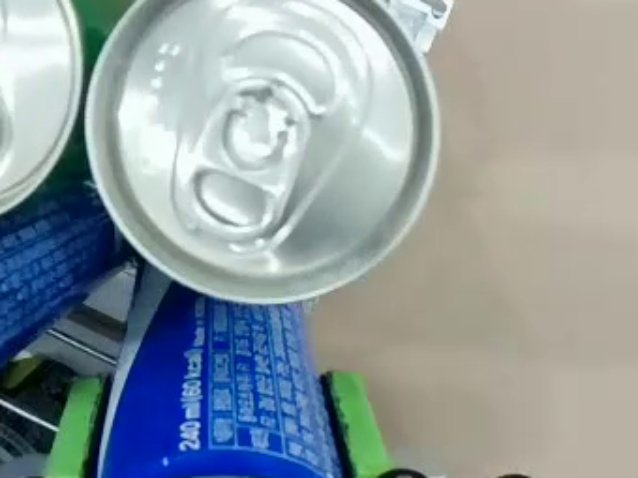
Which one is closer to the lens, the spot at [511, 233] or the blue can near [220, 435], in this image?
The blue can near [220, 435]
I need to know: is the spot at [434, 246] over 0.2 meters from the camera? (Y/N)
Y
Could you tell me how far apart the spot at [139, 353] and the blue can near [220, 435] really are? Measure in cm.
Approximately 3.7 centimeters
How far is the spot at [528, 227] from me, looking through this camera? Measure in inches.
Approximately 9.5 inches
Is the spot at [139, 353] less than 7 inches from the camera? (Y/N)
Y
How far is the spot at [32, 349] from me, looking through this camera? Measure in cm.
Approximately 25.5 centimeters
